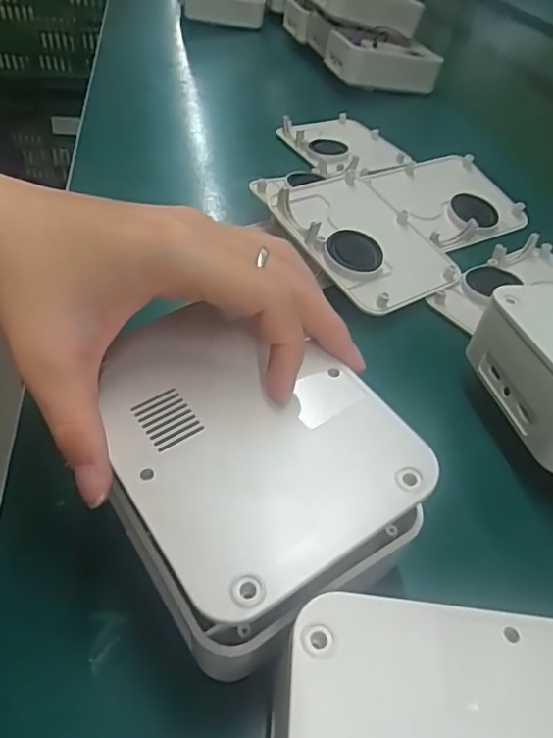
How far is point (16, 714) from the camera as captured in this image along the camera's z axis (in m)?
0.204

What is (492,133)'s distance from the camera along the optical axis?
155.3 centimetres

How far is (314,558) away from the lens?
0.179 m

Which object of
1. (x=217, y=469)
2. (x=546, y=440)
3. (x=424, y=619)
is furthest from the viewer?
(x=546, y=440)

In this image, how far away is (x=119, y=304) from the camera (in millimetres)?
197

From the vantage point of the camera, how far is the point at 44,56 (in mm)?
1743

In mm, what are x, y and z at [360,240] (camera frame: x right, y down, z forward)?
(58, -89, 396)

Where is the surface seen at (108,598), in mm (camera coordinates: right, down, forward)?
(-68, 93, 232)

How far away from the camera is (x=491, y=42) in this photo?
1.371 m

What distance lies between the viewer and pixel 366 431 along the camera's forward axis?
0.209 m

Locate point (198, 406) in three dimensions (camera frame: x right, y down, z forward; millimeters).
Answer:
(-29, 14, 216)

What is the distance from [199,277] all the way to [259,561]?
95 millimetres

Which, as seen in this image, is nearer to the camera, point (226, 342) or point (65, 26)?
point (226, 342)

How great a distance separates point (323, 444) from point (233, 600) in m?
0.063

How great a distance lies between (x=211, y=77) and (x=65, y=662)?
2.981ft

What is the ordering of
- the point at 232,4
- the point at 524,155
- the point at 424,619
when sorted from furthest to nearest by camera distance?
the point at 524,155, the point at 232,4, the point at 424,619

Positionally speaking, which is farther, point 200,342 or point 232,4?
point 232,4

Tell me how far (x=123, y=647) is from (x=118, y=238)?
15.4cm

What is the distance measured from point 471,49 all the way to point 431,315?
4.360 feet

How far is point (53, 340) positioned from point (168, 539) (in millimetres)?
77

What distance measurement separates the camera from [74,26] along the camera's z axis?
167.6cm

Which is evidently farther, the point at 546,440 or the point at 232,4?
the point at 232,4

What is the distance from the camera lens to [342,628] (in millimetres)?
168
